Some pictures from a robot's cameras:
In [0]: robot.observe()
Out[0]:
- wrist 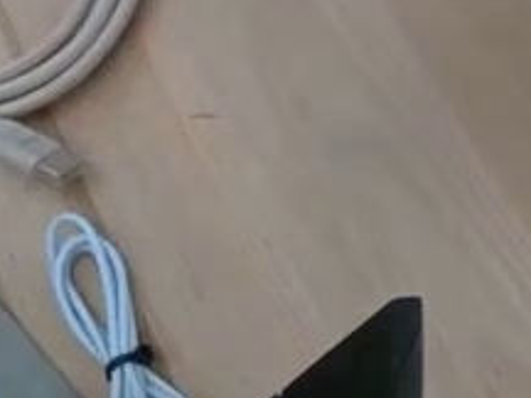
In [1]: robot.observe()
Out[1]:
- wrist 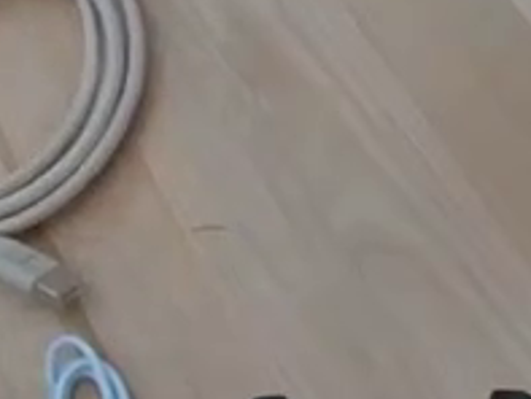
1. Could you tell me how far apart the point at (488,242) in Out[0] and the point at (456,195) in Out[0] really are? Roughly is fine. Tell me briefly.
About 21 mm apart.
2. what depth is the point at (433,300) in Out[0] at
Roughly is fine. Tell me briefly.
I'd estimate 274 mm.
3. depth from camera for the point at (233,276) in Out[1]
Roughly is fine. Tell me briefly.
It's 306 mm away.
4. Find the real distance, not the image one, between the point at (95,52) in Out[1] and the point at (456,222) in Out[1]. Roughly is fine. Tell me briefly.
Straight line: 154 mm.
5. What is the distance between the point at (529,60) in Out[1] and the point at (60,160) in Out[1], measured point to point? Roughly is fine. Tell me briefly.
173 mm
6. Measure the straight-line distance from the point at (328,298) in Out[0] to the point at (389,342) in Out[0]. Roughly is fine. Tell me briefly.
204 mm or so.
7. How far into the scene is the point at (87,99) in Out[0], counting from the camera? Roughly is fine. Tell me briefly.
Its depth is about 345 mm.
